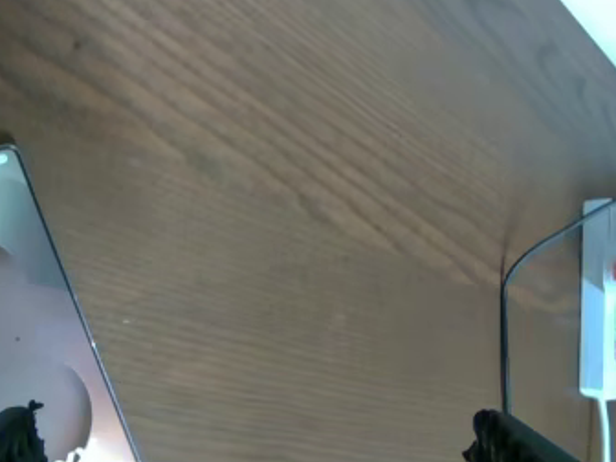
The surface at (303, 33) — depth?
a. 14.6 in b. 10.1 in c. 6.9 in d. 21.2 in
a.
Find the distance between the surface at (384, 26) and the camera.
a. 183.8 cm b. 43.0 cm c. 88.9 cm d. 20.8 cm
b.
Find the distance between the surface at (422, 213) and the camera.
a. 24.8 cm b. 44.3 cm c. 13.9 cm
b.
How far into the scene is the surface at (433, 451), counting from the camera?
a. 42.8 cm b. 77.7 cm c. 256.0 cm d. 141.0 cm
a.
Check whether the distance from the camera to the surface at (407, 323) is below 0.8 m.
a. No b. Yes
b.
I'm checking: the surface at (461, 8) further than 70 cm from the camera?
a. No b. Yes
a.
